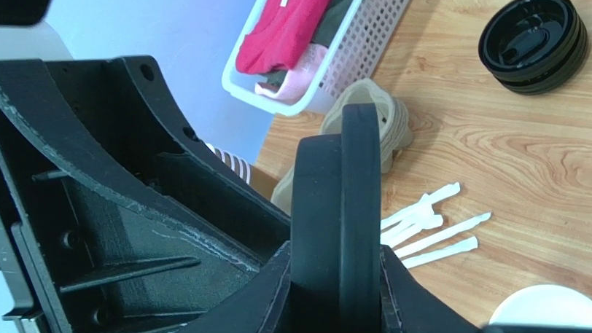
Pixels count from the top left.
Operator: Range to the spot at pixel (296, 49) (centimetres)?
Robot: 58.5 centimetres
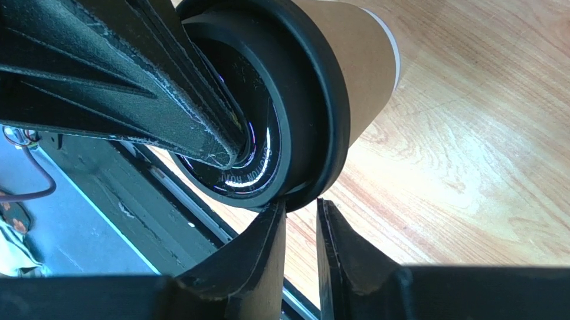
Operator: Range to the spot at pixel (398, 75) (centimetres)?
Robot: 19.1 centimetres
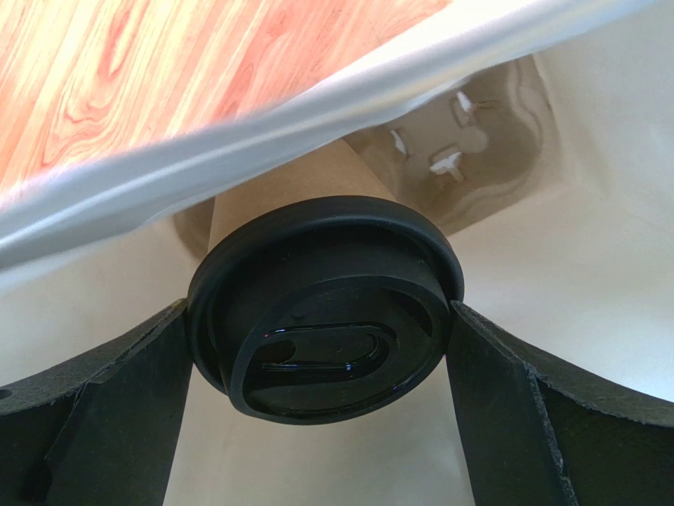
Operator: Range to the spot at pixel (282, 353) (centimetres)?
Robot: 13.1 centimetres
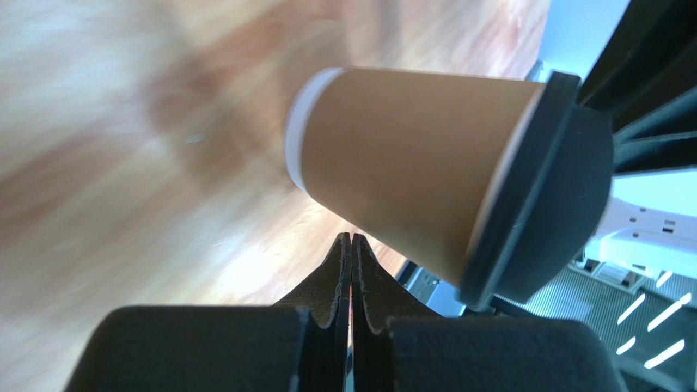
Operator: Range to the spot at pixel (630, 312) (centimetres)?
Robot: 372.9 centimetres
